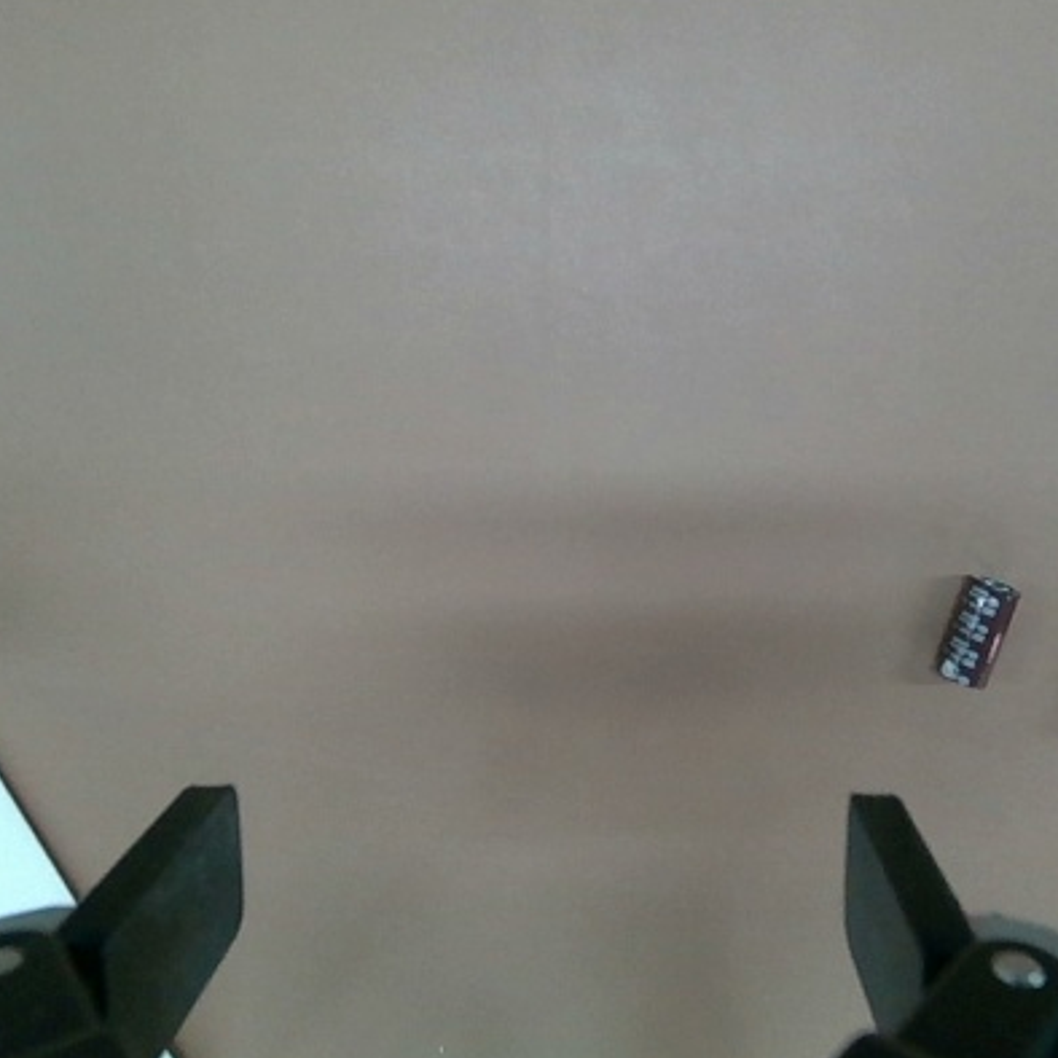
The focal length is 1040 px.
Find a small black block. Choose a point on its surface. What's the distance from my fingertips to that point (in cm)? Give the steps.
Where the fingertips would meet: pixel (553, 820), depth ≈ 16.4 cm
Small black block: pixel (981, 627), depth ≈ 60.4 cm
Ahead = object depth - fingertip depth = 60.4 - 16.4 = 44.0 cm
Right of the fingertips ≈ 22.0 cm
Down from the fingertips ≈ 4.8 cm
Straight-line distance = √(ahead² + right² + down²) = √(44.0² + 22.0² + 4.8²) = 49.4 cm
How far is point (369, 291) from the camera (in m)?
0.611
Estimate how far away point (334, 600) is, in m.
0.634
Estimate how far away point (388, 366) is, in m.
0.616
